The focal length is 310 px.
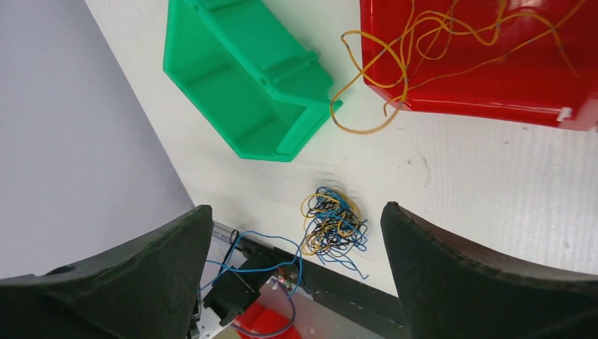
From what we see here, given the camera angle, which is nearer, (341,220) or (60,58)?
(341,220)

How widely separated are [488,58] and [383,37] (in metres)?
0.085

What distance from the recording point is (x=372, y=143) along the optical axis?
321 millimetres

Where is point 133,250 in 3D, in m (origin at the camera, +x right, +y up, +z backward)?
(-0.048, -0.023, -0.088)

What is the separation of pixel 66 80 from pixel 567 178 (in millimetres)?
801

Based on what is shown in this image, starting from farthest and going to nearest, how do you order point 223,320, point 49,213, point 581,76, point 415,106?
point 49,213 → point 223,320 → point 415,106 → point 581,76

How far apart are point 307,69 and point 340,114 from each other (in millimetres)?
64

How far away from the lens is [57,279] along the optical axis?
6.0 centimetres

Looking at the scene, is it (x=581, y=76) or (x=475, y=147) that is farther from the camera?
(x=475, y=147)

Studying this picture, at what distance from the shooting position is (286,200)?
49.0cm

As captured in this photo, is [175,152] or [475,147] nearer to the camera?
[475,147]

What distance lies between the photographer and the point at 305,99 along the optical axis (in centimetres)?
26.7

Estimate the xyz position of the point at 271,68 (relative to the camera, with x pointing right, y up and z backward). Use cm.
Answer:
(-2.5, 8.9, -26.2)

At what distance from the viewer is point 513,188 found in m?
0.253

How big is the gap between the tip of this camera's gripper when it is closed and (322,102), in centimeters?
15.1

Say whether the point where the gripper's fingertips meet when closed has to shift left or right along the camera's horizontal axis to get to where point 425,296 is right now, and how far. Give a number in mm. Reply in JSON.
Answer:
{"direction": "right", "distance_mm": 42}

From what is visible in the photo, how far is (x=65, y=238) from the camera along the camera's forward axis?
65.2 cm

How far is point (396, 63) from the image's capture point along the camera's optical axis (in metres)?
0.196

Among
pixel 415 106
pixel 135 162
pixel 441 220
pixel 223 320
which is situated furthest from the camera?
pixel 135 162

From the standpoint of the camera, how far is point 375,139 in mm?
316

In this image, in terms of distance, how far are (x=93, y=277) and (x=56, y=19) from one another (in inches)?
29.49

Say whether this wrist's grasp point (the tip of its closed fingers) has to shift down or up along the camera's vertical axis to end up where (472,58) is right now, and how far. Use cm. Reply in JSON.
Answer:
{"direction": "up", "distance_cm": 9.8}

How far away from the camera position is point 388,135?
304 mm

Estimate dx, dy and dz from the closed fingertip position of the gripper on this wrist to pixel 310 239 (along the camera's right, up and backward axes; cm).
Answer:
(1.6, -7.1, -25.7)

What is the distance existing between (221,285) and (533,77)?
1.890ft

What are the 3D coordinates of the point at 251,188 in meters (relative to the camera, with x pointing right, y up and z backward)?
(-0.086, -0.029, -0.543)

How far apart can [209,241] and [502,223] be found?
26.4cm
